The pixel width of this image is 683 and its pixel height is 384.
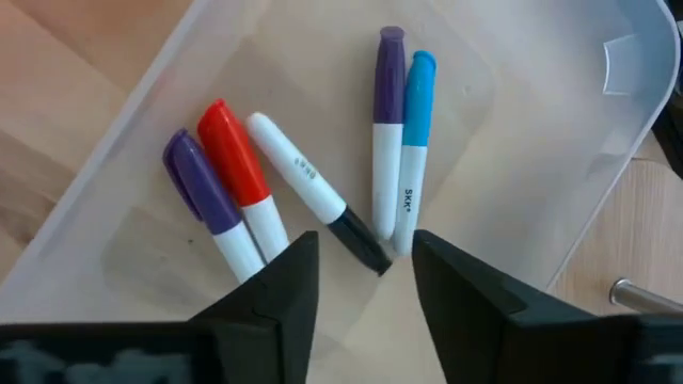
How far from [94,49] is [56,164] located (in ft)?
0.133

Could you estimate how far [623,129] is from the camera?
0.670 ft

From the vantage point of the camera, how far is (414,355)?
182mm

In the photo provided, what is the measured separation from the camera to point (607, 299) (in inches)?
7.08

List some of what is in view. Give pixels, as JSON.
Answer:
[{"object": "clear bin", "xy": [555, 160]}]

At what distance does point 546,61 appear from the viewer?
17.6 centimetres

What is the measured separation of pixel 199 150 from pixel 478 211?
0.448 ft

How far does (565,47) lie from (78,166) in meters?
0.225

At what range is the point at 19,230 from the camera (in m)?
0.115

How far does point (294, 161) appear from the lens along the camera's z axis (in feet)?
0.429

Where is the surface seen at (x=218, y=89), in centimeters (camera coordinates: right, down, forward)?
(-4.5, -3.8, 12.8)

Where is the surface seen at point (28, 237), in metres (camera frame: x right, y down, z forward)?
(-0.106, 0.016, 0.116)

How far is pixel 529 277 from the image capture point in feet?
0.517

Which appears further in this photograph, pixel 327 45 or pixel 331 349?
pixel 331 349

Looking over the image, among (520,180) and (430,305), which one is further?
(520,180)

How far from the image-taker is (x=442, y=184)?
0.169 m

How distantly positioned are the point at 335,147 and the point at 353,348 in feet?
0.319

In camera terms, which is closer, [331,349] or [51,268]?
[51,268]
